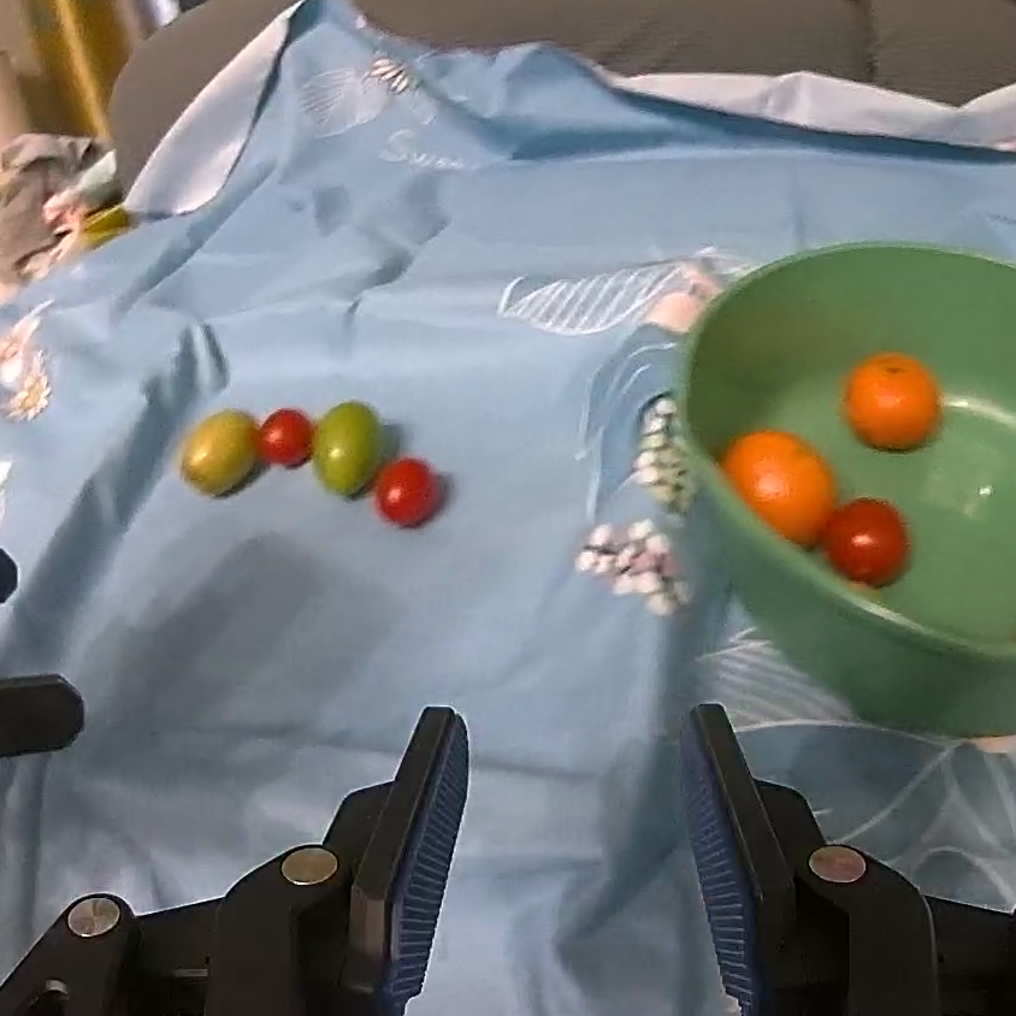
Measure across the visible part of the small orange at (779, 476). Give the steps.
Physical size ≈ 4.3 cm
Endpoints: (737, 439), (828, 520)
Size in the image = √((828 - 737)² + (520 - 439)²) = 122 px
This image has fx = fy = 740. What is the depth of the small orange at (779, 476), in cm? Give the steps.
Depth = focal length · physical size / size in the image = 740 · 4.3 / 122 = 26.1 cm
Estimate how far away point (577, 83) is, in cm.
51.8
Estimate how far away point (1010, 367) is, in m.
0.280
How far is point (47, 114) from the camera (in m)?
0.899
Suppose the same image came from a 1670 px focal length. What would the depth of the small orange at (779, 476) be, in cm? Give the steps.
Depth = focal length · physical size / size in the image = 1670 · 4.3 / 122 = 58.9 cm
